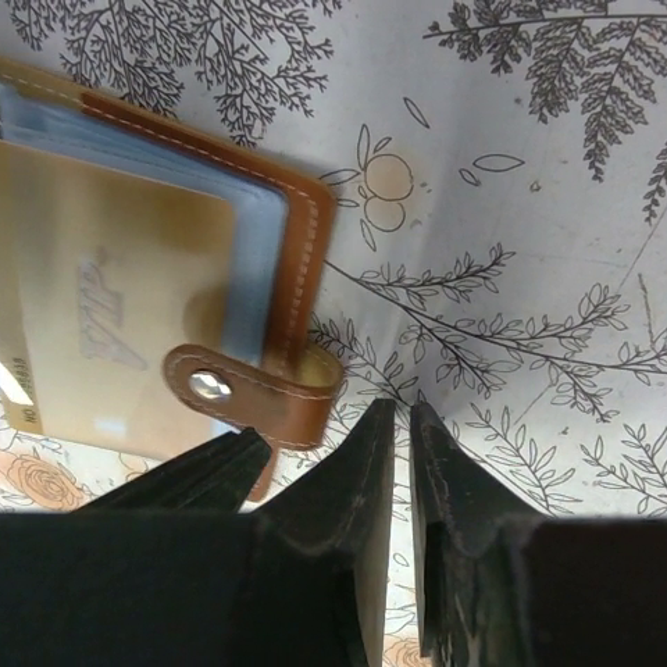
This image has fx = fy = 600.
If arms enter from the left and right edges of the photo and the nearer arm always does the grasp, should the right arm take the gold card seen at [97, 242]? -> no
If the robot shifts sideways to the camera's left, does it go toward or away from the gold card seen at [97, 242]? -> toward
